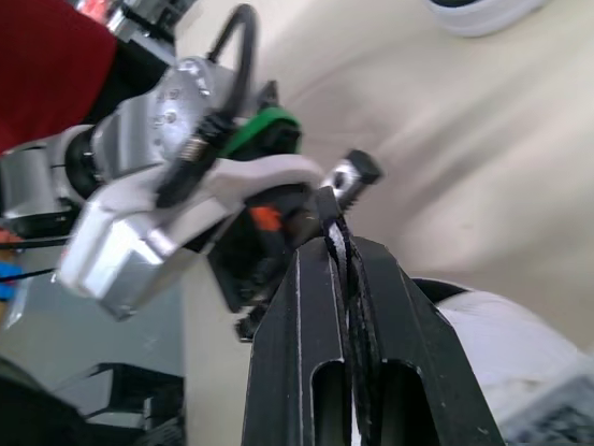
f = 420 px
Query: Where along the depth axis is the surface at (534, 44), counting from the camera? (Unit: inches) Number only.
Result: 7.7
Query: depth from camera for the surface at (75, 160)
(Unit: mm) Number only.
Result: 308
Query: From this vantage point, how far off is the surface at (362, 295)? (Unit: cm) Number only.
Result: 7.2
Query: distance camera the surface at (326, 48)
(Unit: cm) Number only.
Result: 32.9
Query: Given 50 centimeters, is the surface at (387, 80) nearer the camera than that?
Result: yes
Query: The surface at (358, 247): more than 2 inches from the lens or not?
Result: yes
